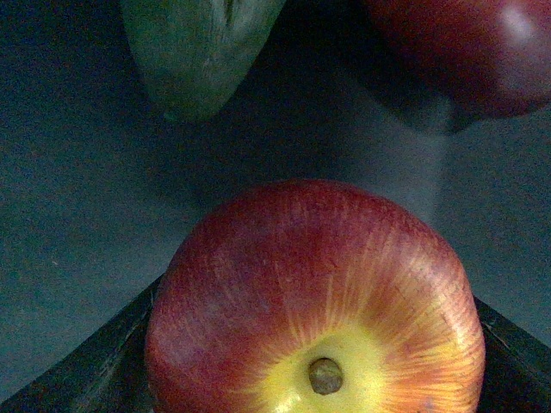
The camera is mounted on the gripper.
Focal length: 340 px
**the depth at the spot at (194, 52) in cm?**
10.7 centimeters

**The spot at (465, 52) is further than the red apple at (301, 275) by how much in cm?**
4.6 centimeters

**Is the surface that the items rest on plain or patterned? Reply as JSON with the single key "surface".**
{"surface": "plain"}

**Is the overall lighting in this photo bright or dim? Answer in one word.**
Dim

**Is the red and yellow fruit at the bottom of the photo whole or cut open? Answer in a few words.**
It looks whole

